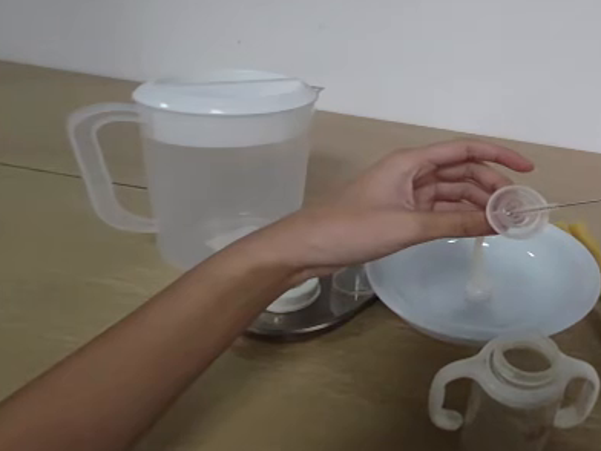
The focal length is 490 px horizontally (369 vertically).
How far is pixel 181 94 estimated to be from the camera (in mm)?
446

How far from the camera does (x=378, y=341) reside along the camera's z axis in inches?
18.10

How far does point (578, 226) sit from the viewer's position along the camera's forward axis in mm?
484

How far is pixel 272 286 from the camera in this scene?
0.276 meters

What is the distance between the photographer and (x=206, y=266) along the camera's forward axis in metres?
0.275

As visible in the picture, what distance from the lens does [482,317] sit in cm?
43.6

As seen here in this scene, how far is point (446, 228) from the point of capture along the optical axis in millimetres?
250

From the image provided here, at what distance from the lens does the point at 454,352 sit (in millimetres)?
433

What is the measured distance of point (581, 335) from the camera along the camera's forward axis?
42.3cm
